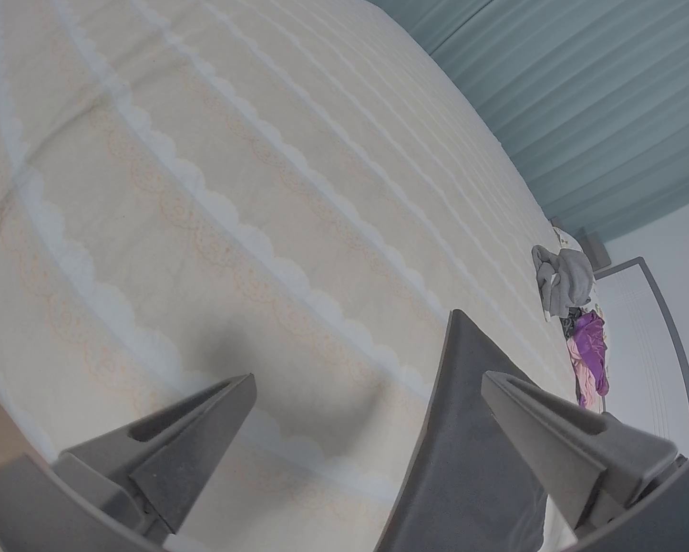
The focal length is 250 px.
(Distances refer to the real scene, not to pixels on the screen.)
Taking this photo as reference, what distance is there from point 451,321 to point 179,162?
0.806 feet

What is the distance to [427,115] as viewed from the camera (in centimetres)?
39.8

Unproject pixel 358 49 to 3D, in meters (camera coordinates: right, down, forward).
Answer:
(0.016, -0.399, 0.337)

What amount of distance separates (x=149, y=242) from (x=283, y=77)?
206 mm

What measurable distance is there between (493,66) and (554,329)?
1.372 m

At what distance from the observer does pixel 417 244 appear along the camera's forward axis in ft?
0.754

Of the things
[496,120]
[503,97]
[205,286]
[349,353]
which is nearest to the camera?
[205,286]

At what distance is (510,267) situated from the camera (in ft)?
1.222

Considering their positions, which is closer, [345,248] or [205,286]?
[205,286]

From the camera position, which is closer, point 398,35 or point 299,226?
point 299,226

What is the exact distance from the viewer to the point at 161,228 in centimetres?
11.1

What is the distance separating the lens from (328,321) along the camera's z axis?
5.96 inches

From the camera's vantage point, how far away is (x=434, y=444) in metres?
0.150

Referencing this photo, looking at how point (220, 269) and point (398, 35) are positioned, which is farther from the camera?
point (398, 35)

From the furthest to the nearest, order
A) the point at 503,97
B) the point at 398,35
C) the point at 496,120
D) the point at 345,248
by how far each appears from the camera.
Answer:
the point at 496,120 > the point at 503,97 > the point at 398,35 > the point at 345,248

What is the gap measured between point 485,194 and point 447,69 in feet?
3.928

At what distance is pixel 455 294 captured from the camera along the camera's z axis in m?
0.240

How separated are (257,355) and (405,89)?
19.67 inches

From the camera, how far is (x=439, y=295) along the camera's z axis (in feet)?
0.735

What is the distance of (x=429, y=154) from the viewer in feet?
1.068

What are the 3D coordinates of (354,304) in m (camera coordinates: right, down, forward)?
(0.006, 0.019, 0.166)

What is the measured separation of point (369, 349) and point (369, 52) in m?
0.516

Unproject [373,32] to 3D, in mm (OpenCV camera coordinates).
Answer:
(60, -629, 466)
